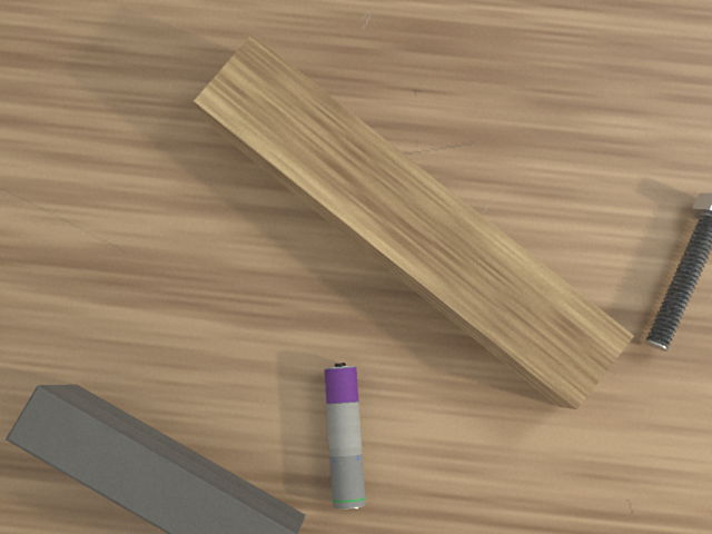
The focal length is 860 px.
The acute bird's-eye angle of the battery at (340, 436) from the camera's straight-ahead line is 2°.
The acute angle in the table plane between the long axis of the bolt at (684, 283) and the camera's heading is 28°.
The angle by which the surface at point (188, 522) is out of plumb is 90°.
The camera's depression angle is 83°.
